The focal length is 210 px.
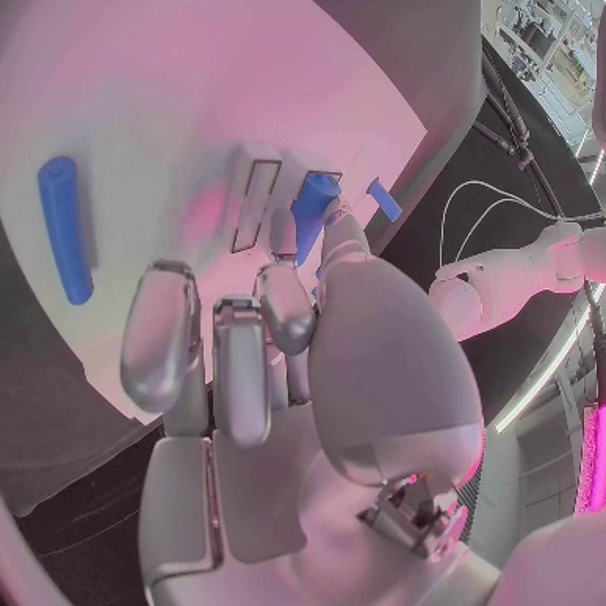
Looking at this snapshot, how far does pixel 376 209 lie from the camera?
31.4 centimetres

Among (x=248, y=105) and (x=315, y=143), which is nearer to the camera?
(x=248, y=105)

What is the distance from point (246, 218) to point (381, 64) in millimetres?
126

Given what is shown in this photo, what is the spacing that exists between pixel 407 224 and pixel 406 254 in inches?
3.47

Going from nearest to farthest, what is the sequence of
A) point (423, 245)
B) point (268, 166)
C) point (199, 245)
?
point (268, 166), point (199, 245), point (423, 245)

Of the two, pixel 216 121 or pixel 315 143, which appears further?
pixel 315 143

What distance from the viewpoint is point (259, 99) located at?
78mm

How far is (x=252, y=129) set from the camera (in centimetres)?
8.9

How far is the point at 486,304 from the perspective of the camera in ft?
0.834

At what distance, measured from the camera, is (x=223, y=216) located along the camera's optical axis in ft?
0.388

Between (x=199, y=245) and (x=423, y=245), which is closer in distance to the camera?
(x=199, y=245)

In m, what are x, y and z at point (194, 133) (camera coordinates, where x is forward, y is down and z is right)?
(0.072, -0.056, -0.047)

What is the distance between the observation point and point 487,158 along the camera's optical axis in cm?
43.0

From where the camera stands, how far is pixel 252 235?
132mm

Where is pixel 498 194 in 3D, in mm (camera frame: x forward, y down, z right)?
(443, -259, 612)

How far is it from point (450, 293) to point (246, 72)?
0.335 meters

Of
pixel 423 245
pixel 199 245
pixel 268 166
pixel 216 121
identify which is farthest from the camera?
pixel 423 245

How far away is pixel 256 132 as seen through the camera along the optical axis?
0.091 metres

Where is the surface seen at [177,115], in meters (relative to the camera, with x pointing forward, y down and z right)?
(0.061, -0.056, -0.050)

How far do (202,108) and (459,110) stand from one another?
1.444 ft

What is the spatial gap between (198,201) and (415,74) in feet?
0.649

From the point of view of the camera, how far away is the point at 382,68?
0.337 feet

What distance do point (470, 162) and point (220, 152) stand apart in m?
0.741
